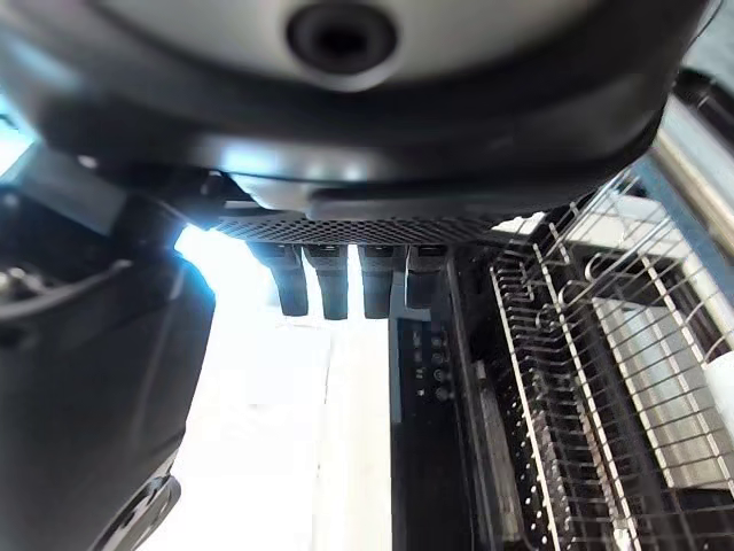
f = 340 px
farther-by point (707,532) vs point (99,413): 12.2 in
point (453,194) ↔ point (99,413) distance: 2.9 in
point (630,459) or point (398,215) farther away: point (630,459)
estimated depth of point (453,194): 2.4 in
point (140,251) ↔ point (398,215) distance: 1.9 in
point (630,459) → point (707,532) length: 3.9 in
